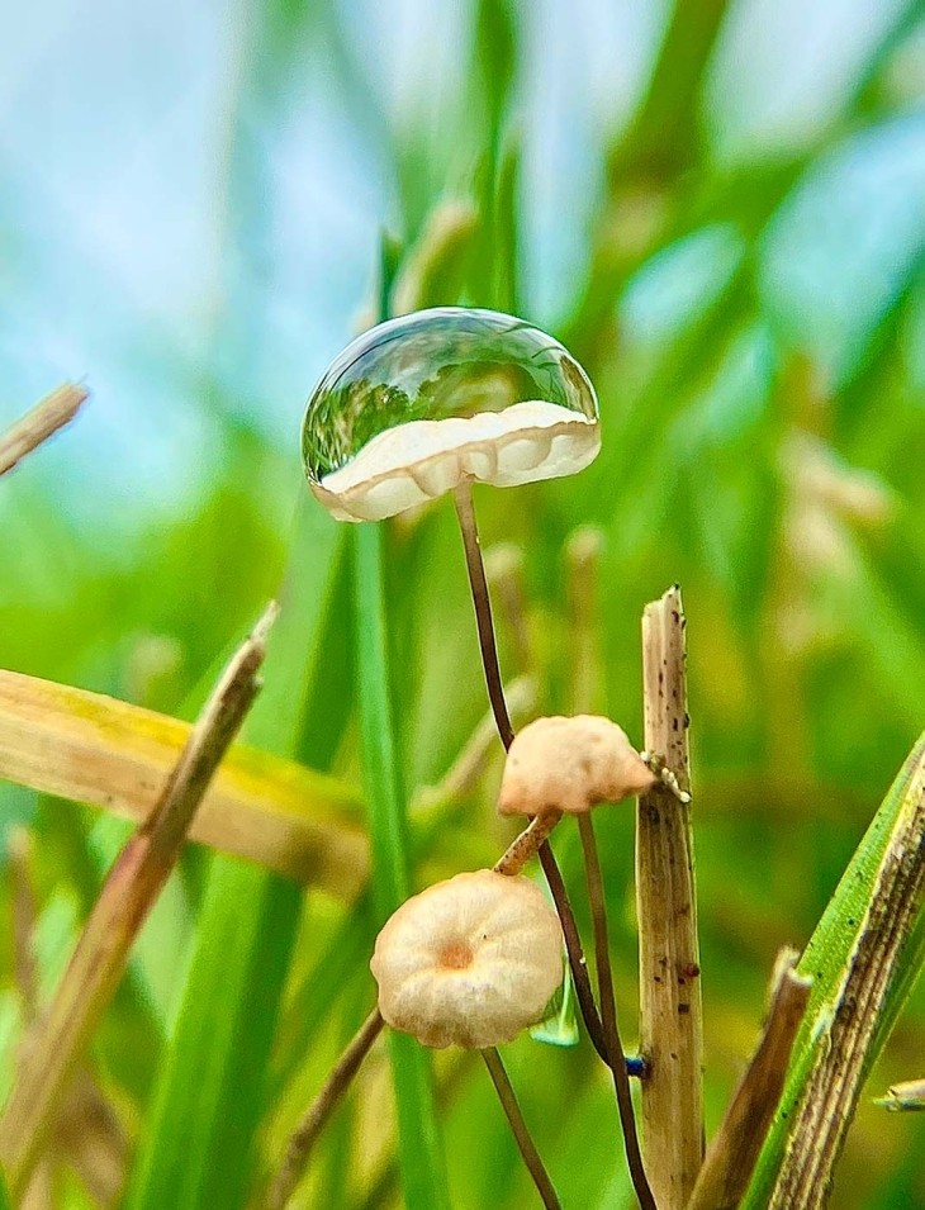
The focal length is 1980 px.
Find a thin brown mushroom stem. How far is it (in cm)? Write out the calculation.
Location: (508, 739)
Edges: (458, 490), (605, 1058)
Size in the image = sqrt((605 - 458)^2 + (1058 - 490)^2) = 587 px
Real size ≈ 1.9 cm
Depth = focal length * real size / size in the image = 1980 * 1.9 / 587 = 6.4 cm
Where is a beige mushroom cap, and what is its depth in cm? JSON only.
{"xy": [459, 458], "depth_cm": 6.1}
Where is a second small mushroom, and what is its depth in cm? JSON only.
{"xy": [570, 767], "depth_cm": 5.5}
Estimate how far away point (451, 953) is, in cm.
5.7
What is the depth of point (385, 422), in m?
0.063
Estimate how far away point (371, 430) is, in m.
0.062
